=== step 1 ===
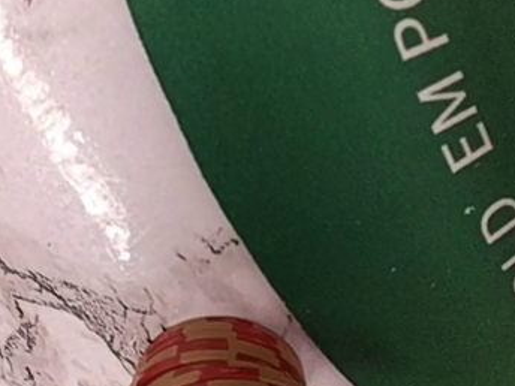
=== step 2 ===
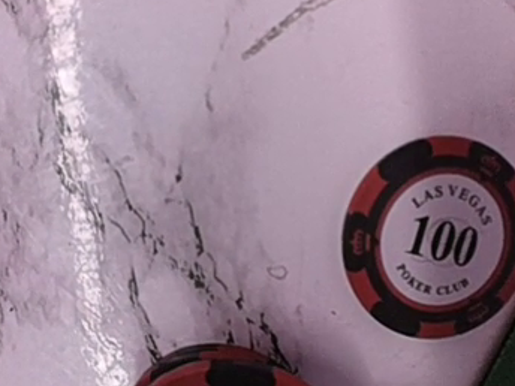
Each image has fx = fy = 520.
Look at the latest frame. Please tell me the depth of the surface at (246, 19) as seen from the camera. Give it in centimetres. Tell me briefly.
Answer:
Depth: 9.2 centimetres.
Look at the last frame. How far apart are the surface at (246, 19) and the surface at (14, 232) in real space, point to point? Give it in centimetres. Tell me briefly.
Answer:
roughly 6.3 centimetres
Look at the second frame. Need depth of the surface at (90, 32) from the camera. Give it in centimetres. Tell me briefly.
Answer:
Roughly 9.3 centimetres from the viewpoint.
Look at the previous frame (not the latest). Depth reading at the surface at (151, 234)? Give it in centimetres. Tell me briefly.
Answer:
That's 10.3 centimetres.
